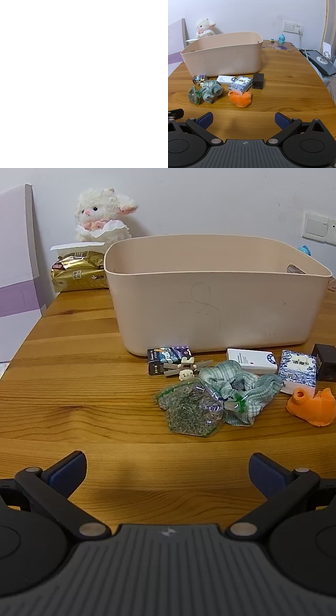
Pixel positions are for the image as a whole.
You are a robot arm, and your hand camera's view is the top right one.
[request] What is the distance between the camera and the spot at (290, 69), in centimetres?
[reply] 37.3 centimetres from the camera.
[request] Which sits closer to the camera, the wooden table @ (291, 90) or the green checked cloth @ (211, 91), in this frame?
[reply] Looks like the green checked cloth.
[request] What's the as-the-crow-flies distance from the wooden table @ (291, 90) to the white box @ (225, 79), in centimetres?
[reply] approx 20.9 centimetres
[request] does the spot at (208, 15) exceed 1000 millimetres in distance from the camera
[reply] No.
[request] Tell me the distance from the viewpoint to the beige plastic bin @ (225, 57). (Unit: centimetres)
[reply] Around 26.8 centimetres.
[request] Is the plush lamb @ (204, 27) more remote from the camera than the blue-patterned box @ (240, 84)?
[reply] Yes.
